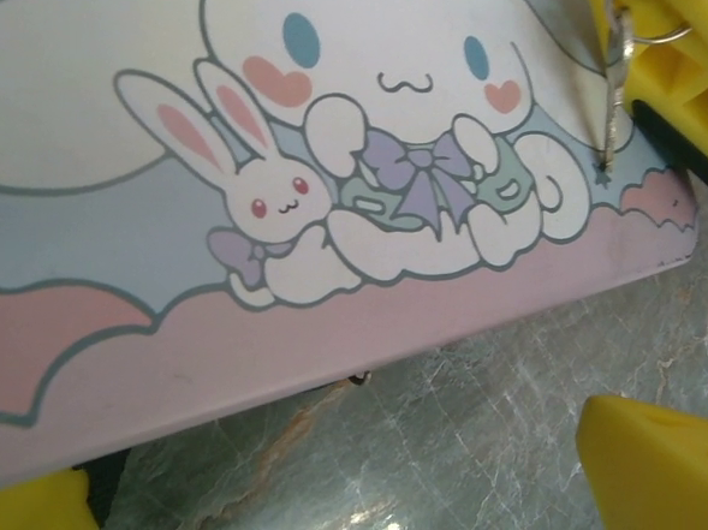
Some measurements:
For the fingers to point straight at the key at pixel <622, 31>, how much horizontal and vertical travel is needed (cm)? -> right 5.0 cm and up 6.9 cm
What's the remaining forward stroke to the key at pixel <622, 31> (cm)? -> 2.7 cm
